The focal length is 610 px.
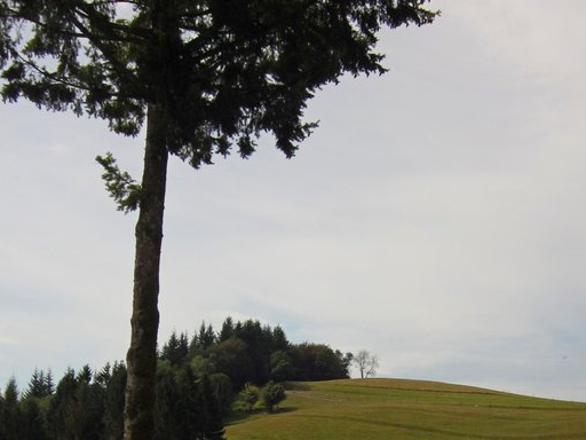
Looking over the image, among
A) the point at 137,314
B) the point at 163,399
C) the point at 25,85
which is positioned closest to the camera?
the point at 137,314

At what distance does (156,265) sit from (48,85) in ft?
16.5

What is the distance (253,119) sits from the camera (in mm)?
12805

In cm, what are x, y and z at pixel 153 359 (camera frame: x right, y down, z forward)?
(-236, 236, 1041)

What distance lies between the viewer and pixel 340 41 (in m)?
12.0

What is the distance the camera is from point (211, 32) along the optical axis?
11.4 m

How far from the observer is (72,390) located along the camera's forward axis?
75948 millimetres

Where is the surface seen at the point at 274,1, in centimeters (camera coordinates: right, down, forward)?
(-35, -404, 1133)

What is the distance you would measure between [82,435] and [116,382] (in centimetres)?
704

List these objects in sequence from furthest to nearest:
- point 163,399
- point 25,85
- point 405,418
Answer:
1. point 405,418
2. point 163,399
3. point 25,85

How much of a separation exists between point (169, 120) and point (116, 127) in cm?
398

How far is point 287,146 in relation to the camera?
525 inches

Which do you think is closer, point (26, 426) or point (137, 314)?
point (137, 314)

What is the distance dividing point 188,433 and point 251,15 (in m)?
57.3

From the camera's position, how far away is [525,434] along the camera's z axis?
63277 mm

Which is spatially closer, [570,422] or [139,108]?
[139,108]

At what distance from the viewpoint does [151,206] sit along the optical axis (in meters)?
11.0

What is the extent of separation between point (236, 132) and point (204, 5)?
8.50ft

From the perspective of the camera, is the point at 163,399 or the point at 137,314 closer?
the point at 137,314

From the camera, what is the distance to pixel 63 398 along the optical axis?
71.4 metres

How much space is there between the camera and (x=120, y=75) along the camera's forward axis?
38.4 feet

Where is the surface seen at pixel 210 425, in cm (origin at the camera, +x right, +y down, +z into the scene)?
(-840, 2081, 6202)

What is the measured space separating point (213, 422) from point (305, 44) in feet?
185
